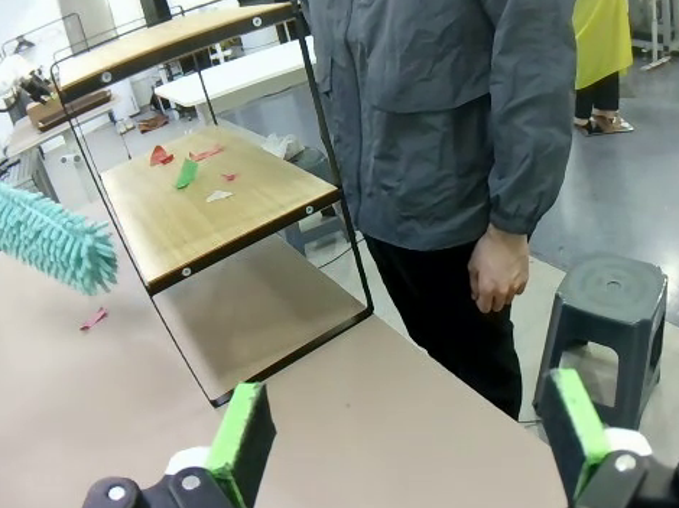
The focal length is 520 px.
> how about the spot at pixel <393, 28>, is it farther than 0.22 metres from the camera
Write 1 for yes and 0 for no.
1
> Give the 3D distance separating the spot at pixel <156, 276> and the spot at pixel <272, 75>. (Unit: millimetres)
1573 millimetres
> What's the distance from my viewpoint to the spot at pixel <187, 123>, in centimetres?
501.8 centimetres
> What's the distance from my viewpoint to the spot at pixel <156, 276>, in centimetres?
44.3 centimetres
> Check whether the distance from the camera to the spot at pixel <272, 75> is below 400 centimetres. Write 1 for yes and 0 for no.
1
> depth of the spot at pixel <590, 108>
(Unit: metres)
2.745 metres
